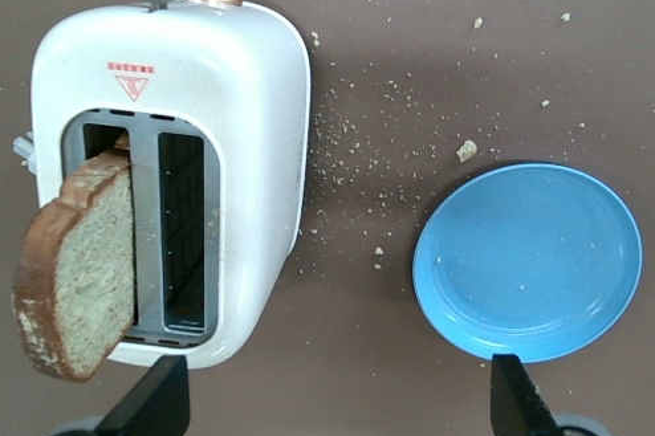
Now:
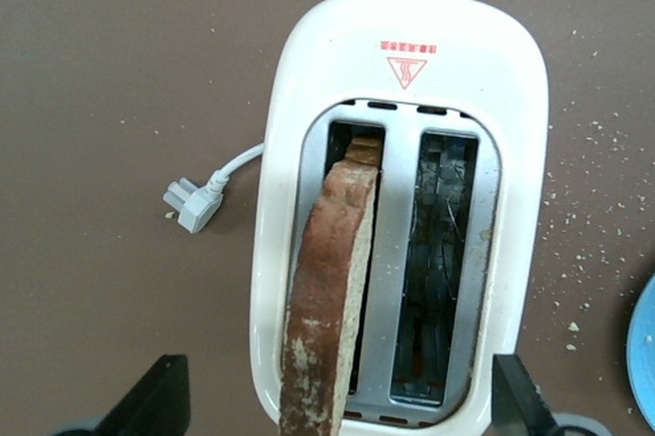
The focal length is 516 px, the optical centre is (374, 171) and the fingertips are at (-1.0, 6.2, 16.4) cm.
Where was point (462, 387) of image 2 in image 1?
[214, 319]
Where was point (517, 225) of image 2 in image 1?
[239, 205]
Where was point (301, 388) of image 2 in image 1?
[32, 343]
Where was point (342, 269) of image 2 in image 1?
[47, 264]
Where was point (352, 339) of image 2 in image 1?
[118, 291]
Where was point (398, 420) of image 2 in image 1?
[172, 342]
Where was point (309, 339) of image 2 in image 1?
[29, 312]
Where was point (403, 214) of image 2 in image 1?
[152, 196]
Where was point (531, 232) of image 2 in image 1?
[258, 206]
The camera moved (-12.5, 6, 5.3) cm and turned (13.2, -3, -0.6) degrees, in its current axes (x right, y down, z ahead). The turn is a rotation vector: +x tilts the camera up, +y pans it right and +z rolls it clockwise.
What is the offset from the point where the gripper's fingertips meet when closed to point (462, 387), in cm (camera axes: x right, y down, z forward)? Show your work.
In image 1: (214, 319)
Lens distortion: small
With the camera's turn undone = (214, 319) rotated by (-13.2, 3, 0.6) degrees = (227, 454)
Disparity in x = 227 − 462 = -235 px
Pixels from centre = 227 − 374 = -147 px
Depth = (focal length × move right − pixels from centre × move ahead) ÷ disparity = (516 × (-12.5) − (-147) × 5.3) ÷ (-235) = (-6450 − (-779.1)) ÷ (-235) = -5670.9 ÷ (-235) = 24.1 cm
Right of the camera = (x − centre x) × depth ÷ focal length = (462 − 374) × 24.1 ÷ 516 = 4.1 cm
Down from the camera = (y − centre y) × depth ÷ focal length = (387 − 171) × 24.1 ÷ 516 = 10.1 cm
Offset = (right, down, depth) − fingertips = (4.1, 10.1, 24.1) − (-1.0, 6.2, 16.4) = (5.1, 3.9, 7.7) cm
Would the fingertips close on that exact spot? no
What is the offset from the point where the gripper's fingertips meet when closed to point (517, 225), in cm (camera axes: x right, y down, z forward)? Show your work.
In image 1: (239, 205)
Lens distortion: small
With the camera's turn undone = (239, 205) rotated by (-13.2, 3, 0.6) degrees = (262, 326)
Disparity in x = 262 − 517 = -255 px
Pixels from centre = 262 − 374 = -112 px
Depth = (focal length × move right − pixels from centre × move ahead) ÷ disparity = (516 × (-12.5) − (-112) × 5.3) ÷ (-255) = (-6450 − (-593.6)) ÷ (-255) = -5856.4 ÷ (-255) = 23.0 cm
Right of the camera = (x − centre x) × depth ÷ focal length = (517 − 374) × 23.0 ÷ 516 = 6.4 cm
Down from the camera = (y − centre y) × depth ÷ focal length = (225 − 171) × 23.0 ÷ 516 = 2.4 cm
Offset = (right, down, depth) − fingertips = (6.4, 2.4, 23.0) − (-1.0, 6.2, 16.4) = (7.4, -3.8, 6.6) cm
Would the fingertips close on that exact spot? no
